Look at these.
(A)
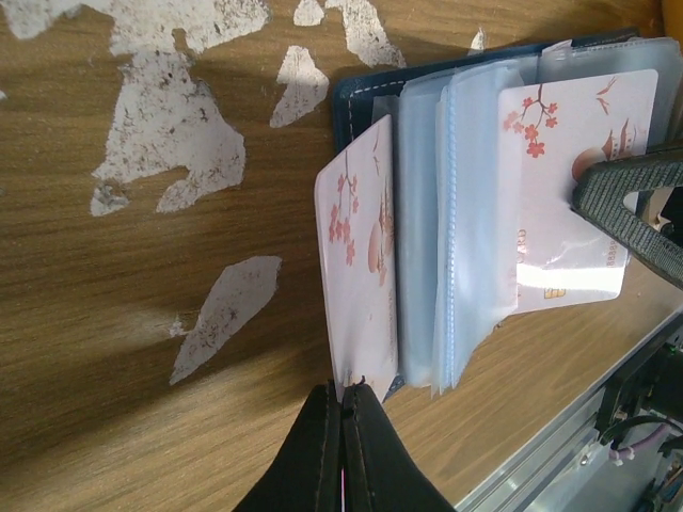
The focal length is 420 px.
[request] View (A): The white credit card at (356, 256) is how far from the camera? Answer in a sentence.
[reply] By my estimate, the white credit card at (356, 256) is 0.091 m from the camera.
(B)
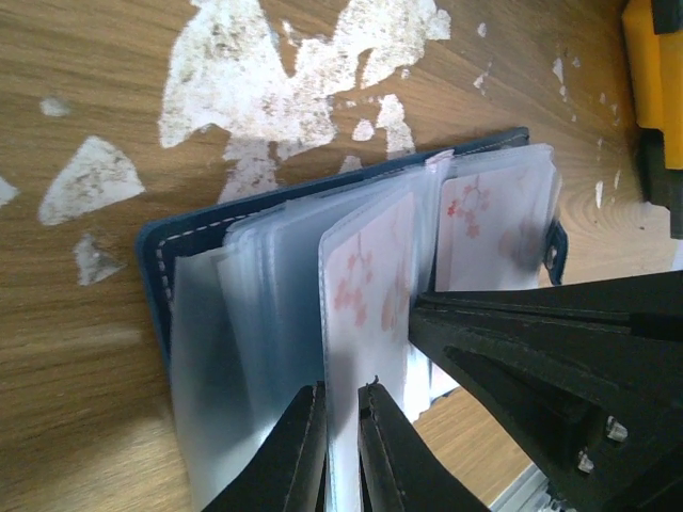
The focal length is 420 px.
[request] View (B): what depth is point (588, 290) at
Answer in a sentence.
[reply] The distance from the camera to point (588, 290) is 0.118 m.
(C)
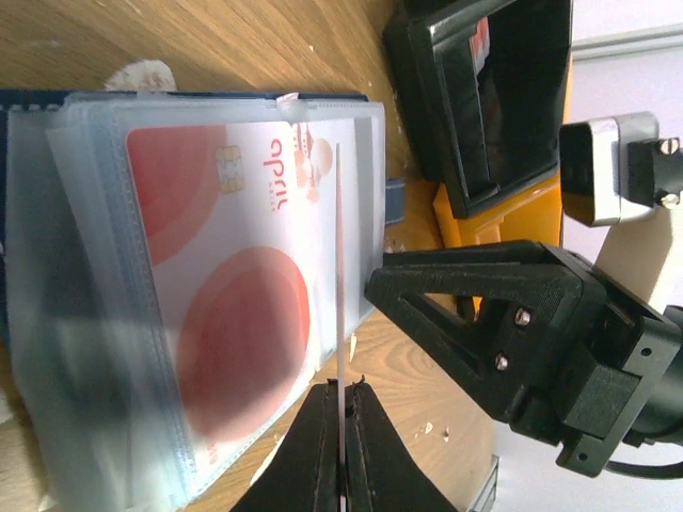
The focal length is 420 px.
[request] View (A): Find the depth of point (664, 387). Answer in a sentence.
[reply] Point (664, 387) sits 0.376 m from the camera.
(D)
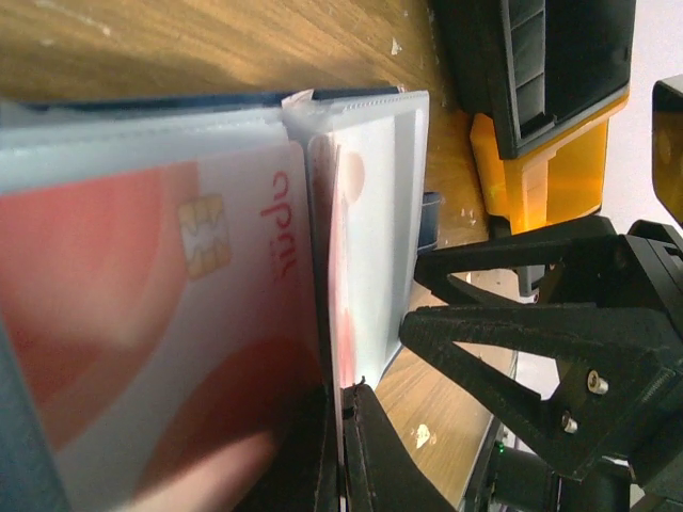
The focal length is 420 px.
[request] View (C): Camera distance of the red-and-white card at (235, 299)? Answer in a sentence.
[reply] The picture puts the red-and-white card at (235, 299) at a depth of 0.106 m.
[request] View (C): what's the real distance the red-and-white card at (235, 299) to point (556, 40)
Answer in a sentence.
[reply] The estimated distance from point (556, 40) to the red-and-white card at (235, 299) is 0.334 m.
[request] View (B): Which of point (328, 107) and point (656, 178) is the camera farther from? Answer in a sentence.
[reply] Between point (328, 107) and point (656, 178), the greater distance from the camera belongs to point (656, 178).
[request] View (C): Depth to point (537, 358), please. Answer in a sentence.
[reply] Point (537, 358) appears at a camera distance of 0.157 m.
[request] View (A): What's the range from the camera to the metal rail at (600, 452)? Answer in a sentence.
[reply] The metal rail at (600, 452) sits 0.393 m from the camera.
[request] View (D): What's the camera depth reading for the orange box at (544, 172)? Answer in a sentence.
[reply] The camera sees the orange box at (544, 172) at a depth of 0.248 m.
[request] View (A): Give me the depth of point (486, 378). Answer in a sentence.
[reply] From the lens, point (486, 378) is about 0.199 m away.
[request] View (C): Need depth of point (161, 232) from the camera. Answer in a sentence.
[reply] Point (161, 232) is at a depth of 0.083 m.
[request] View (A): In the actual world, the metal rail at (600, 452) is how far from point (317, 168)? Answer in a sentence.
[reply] The metal rail at (600, 452) and point (317, 168) sit about 0.436 m from each other.
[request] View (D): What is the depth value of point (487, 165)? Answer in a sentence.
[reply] Point (487, 165) appears at a camera distance of 0.267 m.
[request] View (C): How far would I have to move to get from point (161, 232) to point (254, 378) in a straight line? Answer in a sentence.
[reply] Going straight from point (161, 232) to point (254, 378) covers 0.052 m.
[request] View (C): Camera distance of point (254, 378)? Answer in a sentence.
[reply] The depth at point (254, 378) is 0.116 m.
